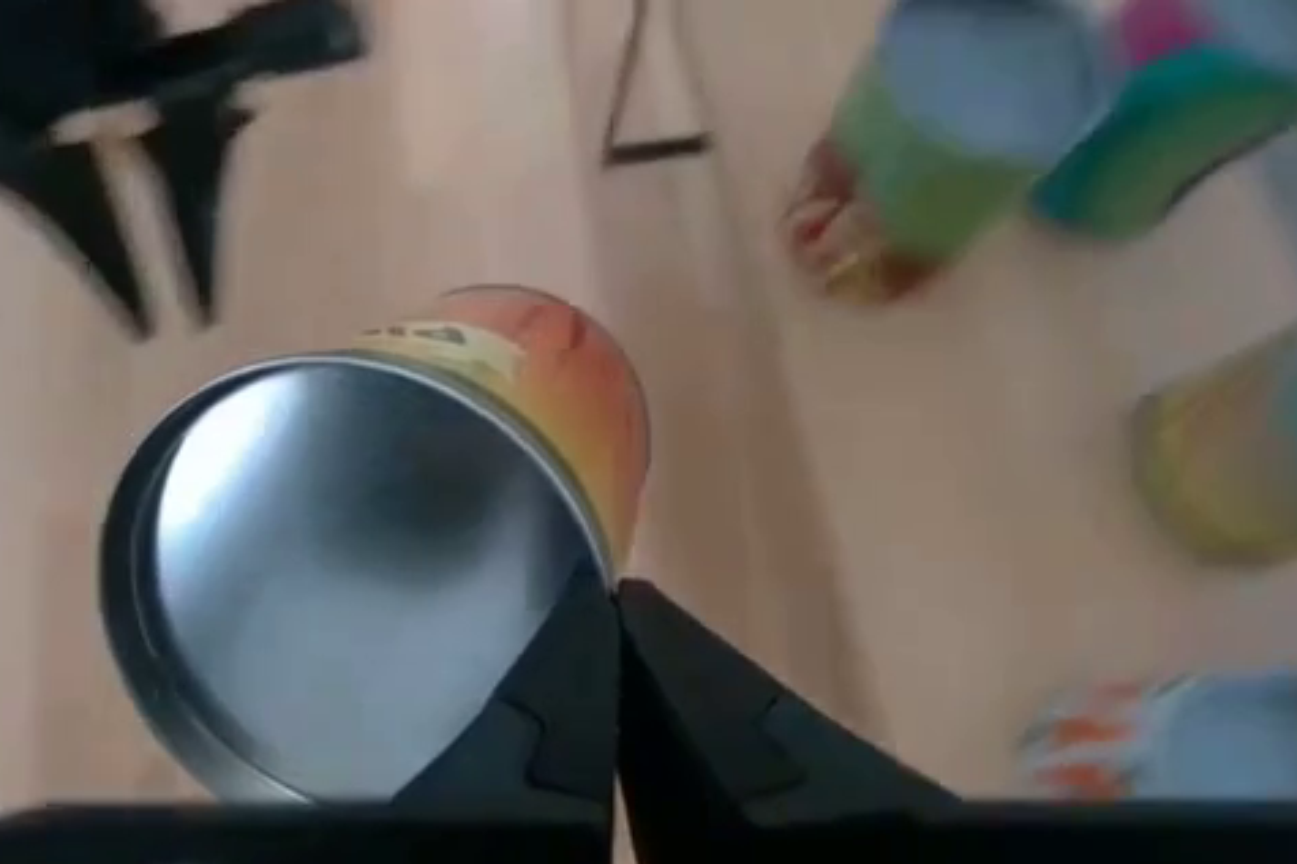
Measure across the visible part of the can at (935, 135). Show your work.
True span ~ 5.8 cm
Endpoints: (861, 67), (1013, 207)
Apparent span = sqrt((1013 - 861)**2 + (207 - 67)**2) = 207 px
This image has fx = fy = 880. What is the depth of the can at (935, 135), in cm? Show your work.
Distance = focal length * true span / apparent span = 880 * 5.8 / 207 = 24.7 cm
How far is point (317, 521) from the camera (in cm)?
13.4
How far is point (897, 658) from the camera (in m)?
0.270
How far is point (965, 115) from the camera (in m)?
0.229
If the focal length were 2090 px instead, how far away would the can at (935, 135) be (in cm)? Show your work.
Distance = focal length * true span / apparent span = 2090 * 5.8 / 207 = 58.6 cm
